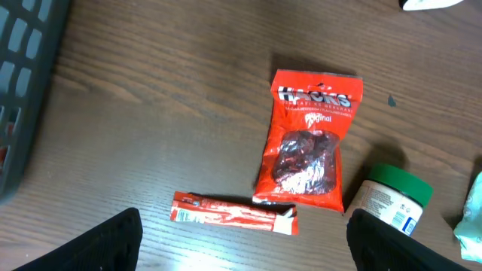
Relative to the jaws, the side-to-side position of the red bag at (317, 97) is 3.3 inches to the right.
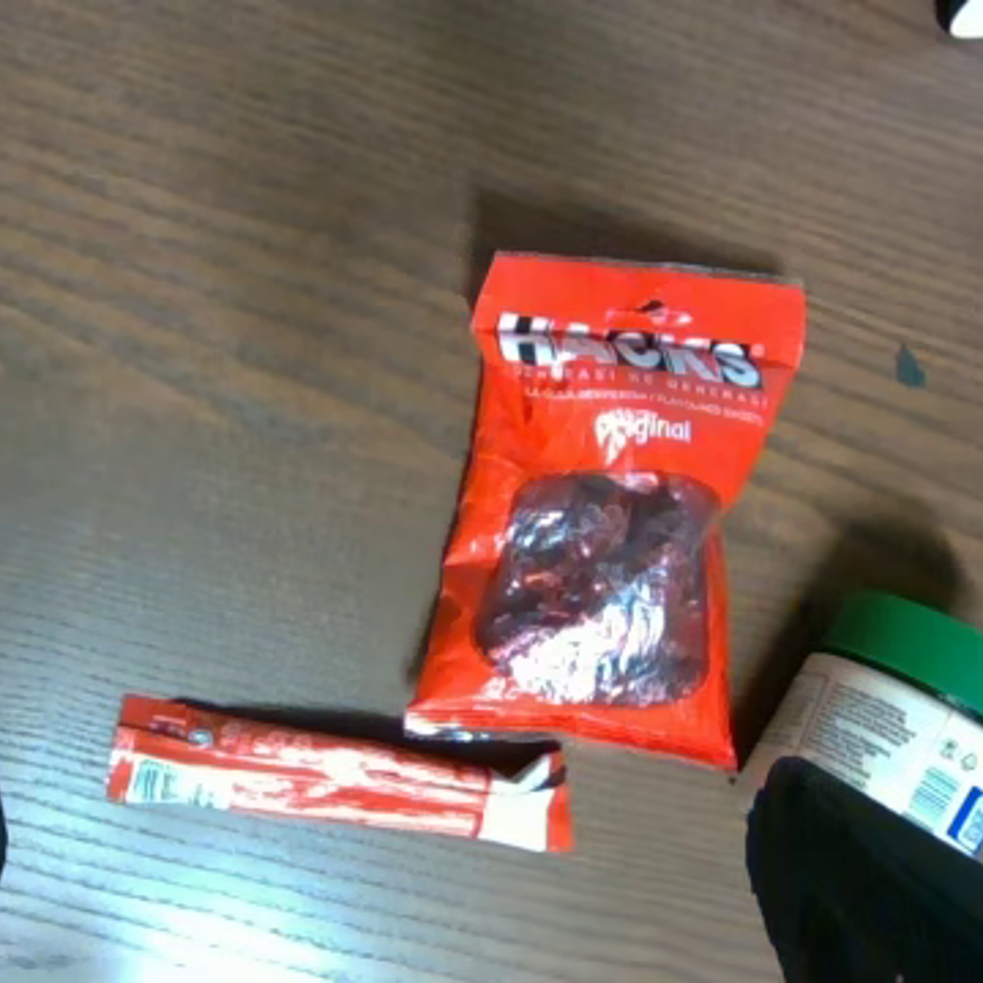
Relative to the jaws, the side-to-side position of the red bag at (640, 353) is 3.3 inches to the right.
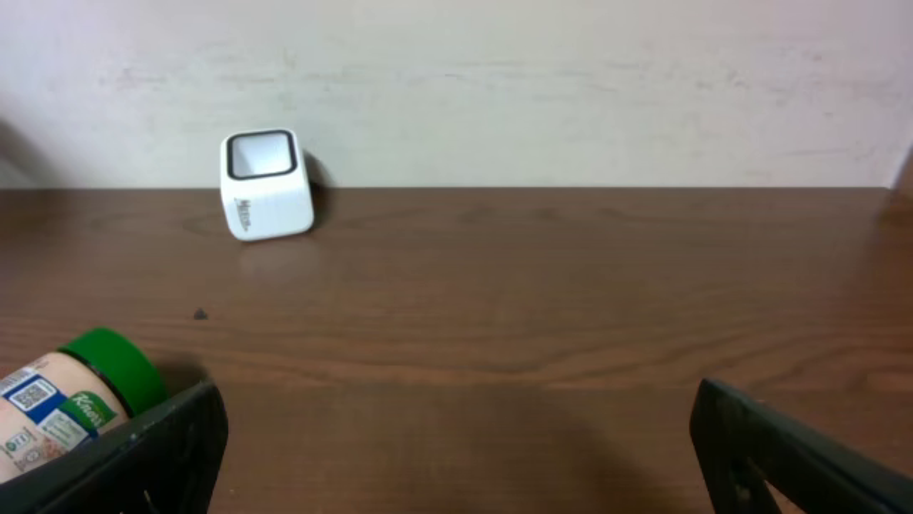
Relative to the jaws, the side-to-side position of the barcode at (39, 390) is 8.1 inches to the left.
